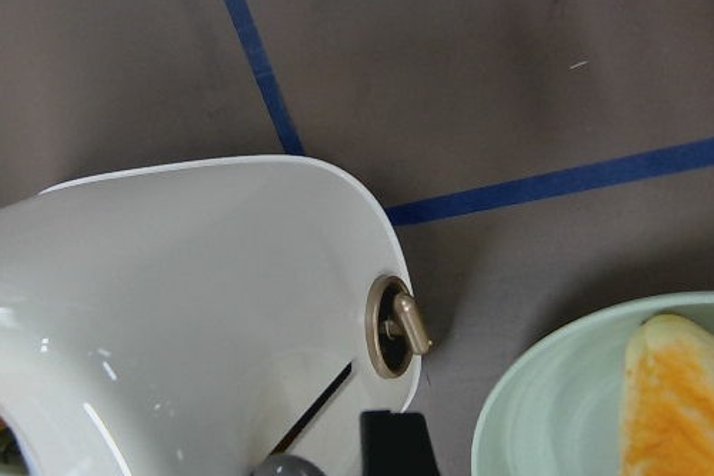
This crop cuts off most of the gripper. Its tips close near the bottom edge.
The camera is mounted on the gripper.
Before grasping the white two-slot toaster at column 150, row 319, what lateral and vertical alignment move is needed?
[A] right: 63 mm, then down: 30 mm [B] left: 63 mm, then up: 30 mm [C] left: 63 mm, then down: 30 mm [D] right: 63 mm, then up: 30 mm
B
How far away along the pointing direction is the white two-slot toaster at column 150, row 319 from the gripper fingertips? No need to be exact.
17 mm
